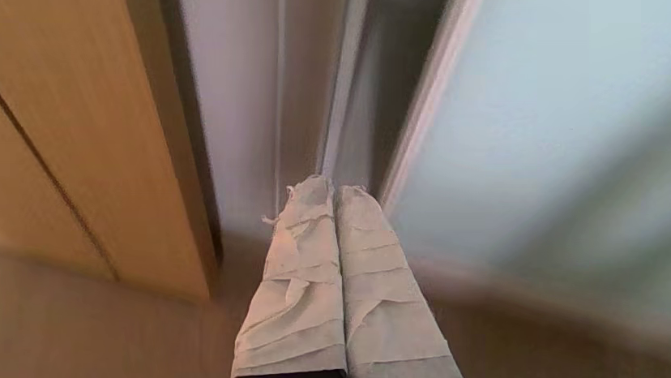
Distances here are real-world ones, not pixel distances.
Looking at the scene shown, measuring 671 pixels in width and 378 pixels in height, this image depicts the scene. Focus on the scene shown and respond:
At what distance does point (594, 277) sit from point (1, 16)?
2.541 ft

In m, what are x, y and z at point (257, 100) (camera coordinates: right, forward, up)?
(-0.082, 0.550, 0.092)

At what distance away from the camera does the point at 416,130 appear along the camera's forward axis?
22.62 inches

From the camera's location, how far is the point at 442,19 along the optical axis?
462mm

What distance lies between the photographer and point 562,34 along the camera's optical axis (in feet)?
1.565

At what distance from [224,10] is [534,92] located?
0.301 metres

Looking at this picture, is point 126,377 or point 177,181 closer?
point 177,181

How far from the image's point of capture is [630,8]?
0.447m

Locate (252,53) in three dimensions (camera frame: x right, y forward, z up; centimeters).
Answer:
(-7.8, 49.3, 12.6)

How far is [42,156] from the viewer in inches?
19.69

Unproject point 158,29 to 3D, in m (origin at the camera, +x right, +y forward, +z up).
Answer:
(-0.128, 0.377, 0.115)

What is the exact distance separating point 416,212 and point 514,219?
0.123 metres

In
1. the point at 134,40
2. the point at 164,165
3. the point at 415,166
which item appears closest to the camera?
the point at 134,40

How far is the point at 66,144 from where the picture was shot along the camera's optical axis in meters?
0.474

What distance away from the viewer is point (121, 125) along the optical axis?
0.432 m

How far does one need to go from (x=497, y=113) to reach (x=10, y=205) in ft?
1.877

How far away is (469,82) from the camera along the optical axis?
0.537 m

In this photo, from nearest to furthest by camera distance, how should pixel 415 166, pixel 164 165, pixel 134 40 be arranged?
pixel 134 40 < pixel 164 165 < pixel 415 166

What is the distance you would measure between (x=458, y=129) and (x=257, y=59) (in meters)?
0.232

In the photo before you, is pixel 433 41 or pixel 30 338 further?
pixel 30 338

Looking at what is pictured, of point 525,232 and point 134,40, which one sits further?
point 525,232

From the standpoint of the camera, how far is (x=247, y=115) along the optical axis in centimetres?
57.5

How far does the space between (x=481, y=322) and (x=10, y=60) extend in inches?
29.58
